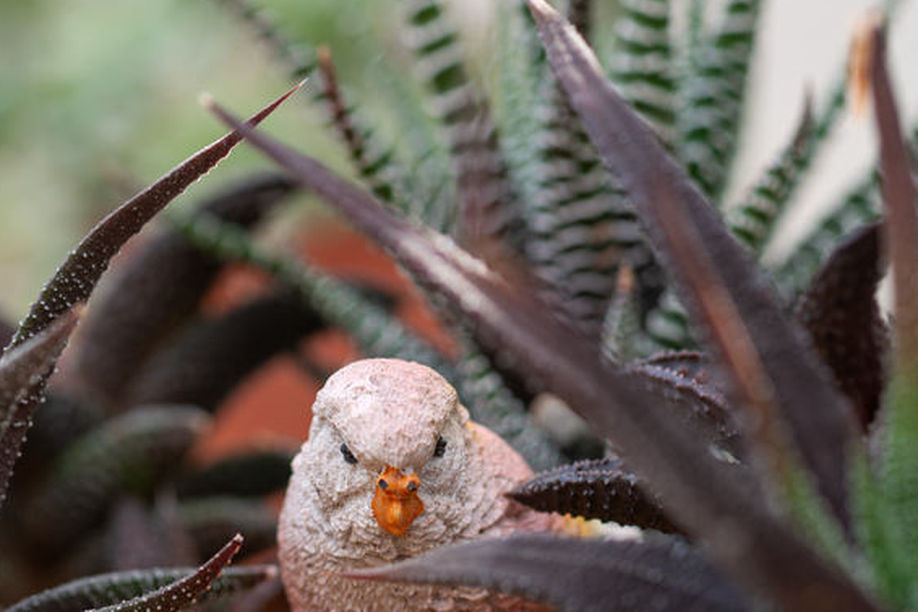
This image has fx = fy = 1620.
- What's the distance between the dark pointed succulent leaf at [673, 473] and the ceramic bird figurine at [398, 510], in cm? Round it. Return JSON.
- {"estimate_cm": 6}
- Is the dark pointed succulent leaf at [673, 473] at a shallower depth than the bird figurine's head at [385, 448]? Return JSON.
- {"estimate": true}
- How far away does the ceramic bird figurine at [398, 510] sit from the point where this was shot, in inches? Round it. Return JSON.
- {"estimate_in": 7}
